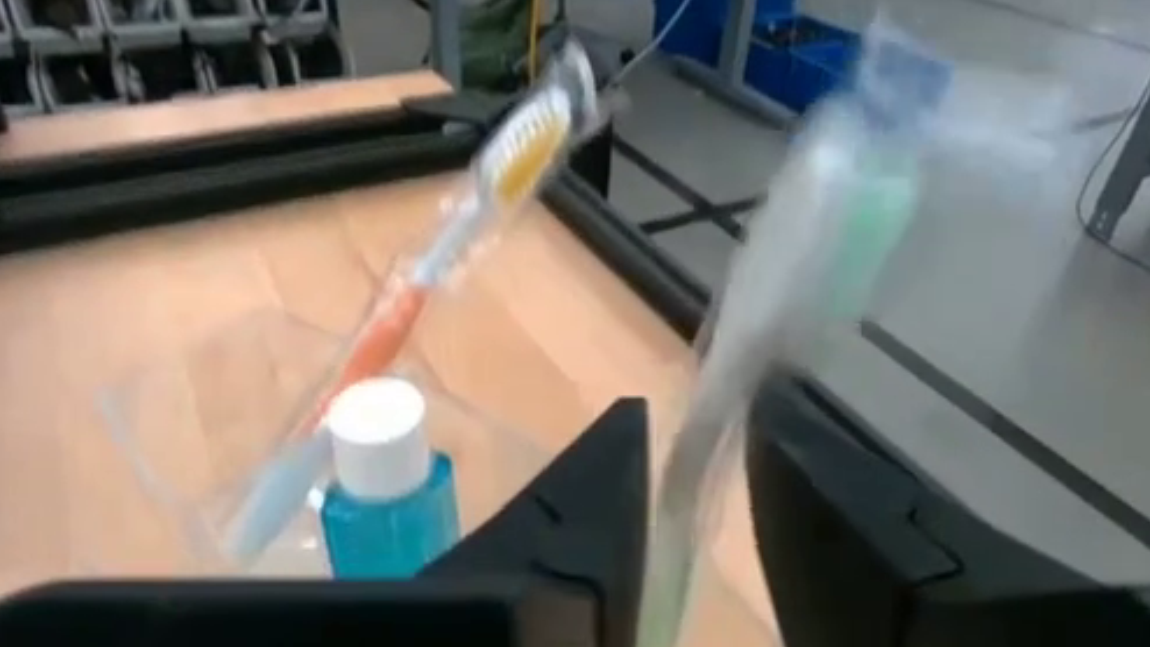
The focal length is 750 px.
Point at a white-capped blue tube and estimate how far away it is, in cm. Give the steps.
Pixel: (382, 475)
Endpoints: (334, 478), (452, 478)
Size in the image = 452 - 334 = 118 px
Actual size ≈ 2.9 cm
Depth = focal length * actual size / size in the image = 750 * 2.9 / 118 = 18.4 cm
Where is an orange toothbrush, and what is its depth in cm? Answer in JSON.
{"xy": [399, 317], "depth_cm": 20.6}
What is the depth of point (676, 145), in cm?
264.8
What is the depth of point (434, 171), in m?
0.48
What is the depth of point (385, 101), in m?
0.56
